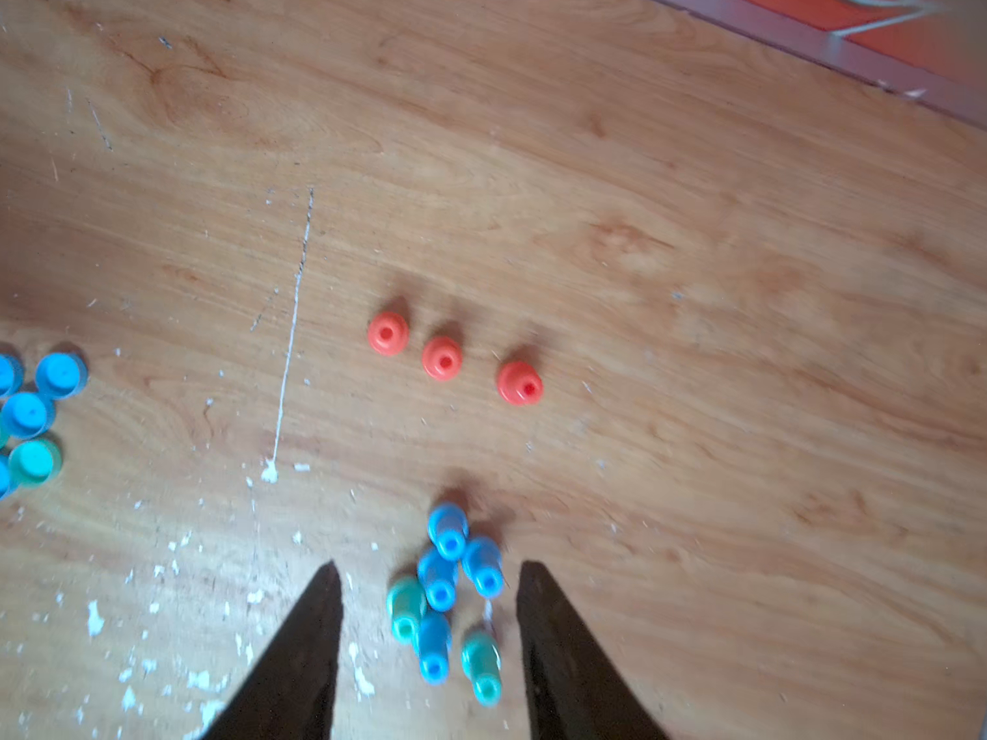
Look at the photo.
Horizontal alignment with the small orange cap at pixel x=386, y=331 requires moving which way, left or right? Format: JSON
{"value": "left"}
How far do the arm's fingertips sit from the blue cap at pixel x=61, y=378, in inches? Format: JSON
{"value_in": 11.6}
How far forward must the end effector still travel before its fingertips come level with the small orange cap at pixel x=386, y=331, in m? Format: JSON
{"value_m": 0.169}
